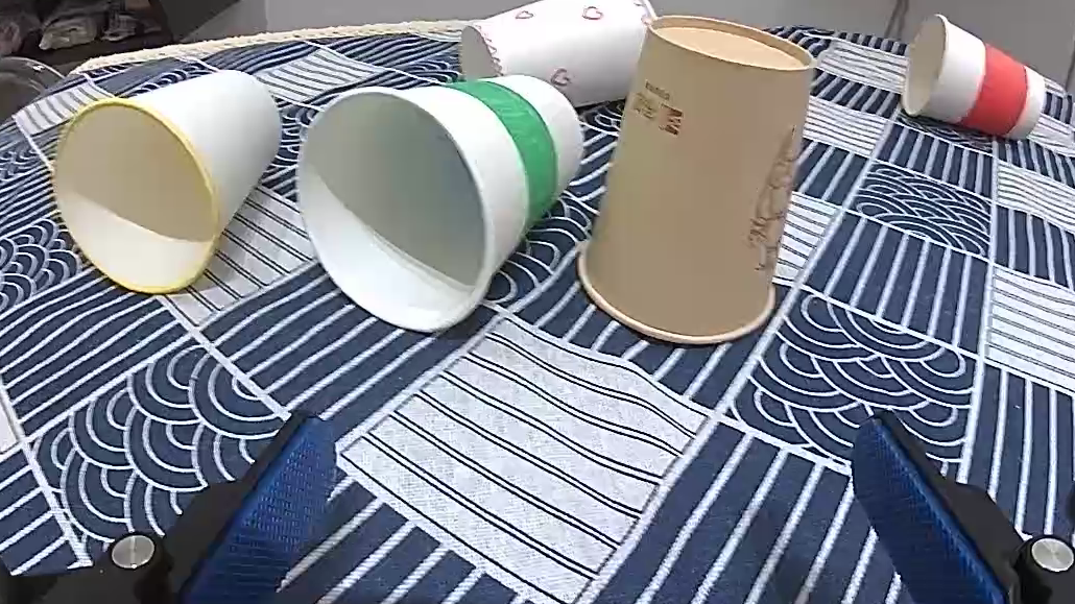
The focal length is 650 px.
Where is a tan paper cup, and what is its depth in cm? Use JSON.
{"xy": [702, 185], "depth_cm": 17.3}
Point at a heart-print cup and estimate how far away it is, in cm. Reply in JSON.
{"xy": [562, 44], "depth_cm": 30.6}
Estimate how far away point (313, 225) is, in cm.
19.7
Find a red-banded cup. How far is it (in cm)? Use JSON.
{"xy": [973, 80], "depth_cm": 35.2}
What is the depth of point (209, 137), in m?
0.188
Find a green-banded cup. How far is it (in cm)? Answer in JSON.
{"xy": [436, 195], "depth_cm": 21.9}
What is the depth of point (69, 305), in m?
0.181
